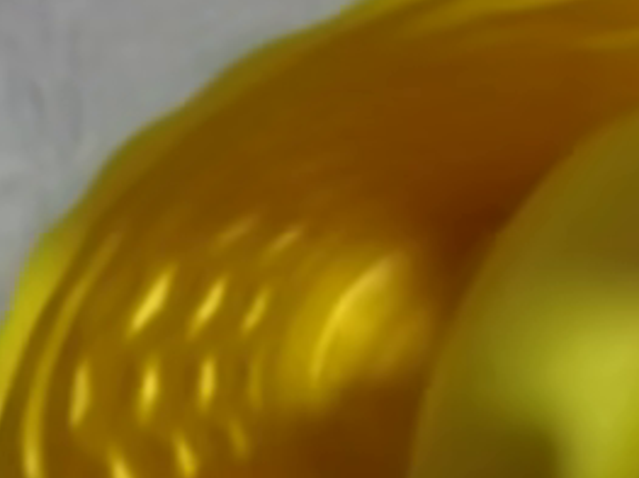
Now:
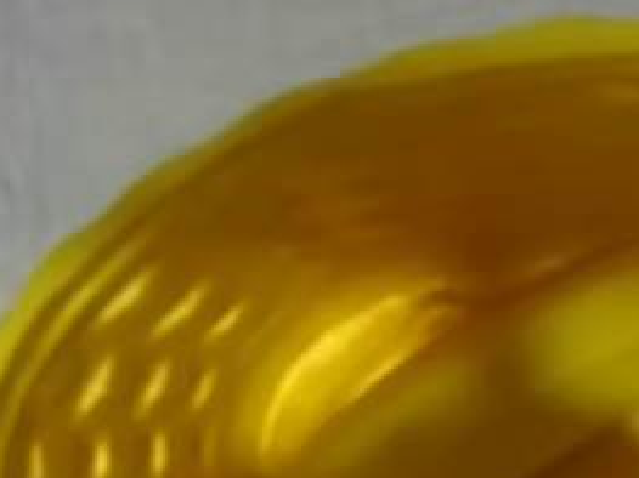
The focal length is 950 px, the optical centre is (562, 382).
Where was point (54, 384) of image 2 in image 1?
[106, 301]
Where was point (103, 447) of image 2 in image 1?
[151, 373]
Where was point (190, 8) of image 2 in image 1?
out of view
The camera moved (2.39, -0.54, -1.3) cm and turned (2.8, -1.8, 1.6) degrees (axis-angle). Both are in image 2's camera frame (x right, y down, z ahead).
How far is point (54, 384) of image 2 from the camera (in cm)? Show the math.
Match in image 1: (106, 301)
Lens distortion: too large to triangulate
Depth ≈ 15.6 cm
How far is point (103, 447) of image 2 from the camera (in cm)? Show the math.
Match in image 1: (151, 373)
Lens distortion: too large to triangulate
Depth ≈ 17.7 cm
